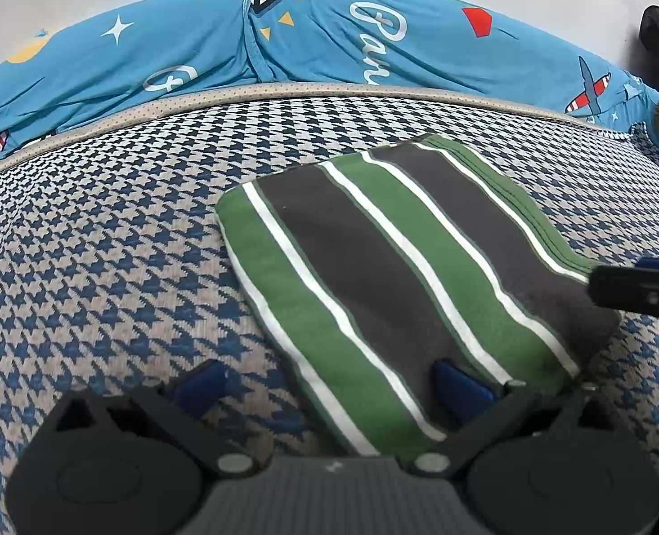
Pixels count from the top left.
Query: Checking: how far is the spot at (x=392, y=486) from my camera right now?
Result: 5.1 cm
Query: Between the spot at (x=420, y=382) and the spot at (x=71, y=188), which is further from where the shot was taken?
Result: the spot at (x=71, y=188)
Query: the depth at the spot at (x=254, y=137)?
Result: 30.1 cm
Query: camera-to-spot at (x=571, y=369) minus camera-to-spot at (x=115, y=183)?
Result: -11.7 cm
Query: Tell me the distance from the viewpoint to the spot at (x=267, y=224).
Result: 18.5 cm
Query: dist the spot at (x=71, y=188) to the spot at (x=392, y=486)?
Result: 35.5 cm
